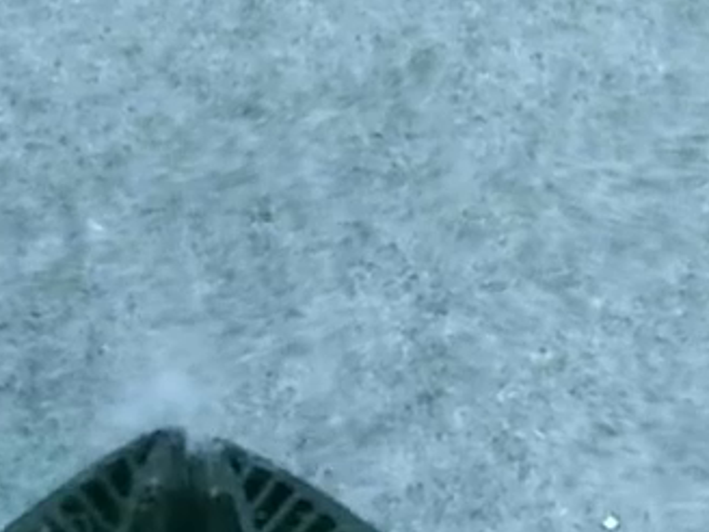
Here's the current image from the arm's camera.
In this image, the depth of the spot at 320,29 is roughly 175 mm.
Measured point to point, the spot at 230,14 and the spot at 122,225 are 44 mm apart.
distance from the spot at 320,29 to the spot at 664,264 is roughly 73 mm
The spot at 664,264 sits 174 mm from the camera.
